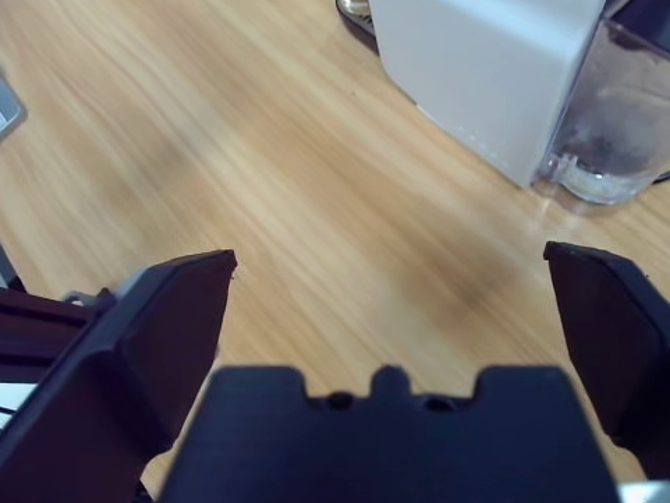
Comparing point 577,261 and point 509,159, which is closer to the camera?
point 577,261

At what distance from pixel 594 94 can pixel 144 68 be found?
1.466 feet

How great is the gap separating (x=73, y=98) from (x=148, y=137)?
0.12 metres

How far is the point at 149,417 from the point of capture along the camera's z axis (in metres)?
0.09

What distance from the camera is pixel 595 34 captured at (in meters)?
0.18

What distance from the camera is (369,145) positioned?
1.239 feet

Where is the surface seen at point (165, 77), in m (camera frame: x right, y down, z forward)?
(-0.175, -0.181, 0.467)

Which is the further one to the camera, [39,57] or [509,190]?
[39,57]

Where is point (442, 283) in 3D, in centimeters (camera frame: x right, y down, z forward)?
(8.5, 2.5, 32.0)

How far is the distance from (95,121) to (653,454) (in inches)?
21.06

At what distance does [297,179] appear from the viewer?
0.39 meters

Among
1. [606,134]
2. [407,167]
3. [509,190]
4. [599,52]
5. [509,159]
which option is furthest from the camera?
[407,167]

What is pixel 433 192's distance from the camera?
1.137ft

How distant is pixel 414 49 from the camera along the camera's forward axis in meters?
0.31

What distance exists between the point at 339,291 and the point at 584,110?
0.702 ft

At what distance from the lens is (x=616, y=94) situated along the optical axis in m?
0.19

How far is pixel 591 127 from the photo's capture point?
0.738 feet

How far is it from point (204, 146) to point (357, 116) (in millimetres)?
151

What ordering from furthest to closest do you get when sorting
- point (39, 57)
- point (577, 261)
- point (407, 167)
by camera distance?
point (39, 57), point (407, 167), point (577, 261)

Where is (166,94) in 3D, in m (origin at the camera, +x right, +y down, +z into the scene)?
(-0.170, -0.161, 0.458)

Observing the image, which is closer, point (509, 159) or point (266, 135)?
point (509, 159)

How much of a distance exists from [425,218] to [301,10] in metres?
0.27

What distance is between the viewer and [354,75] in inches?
15.99
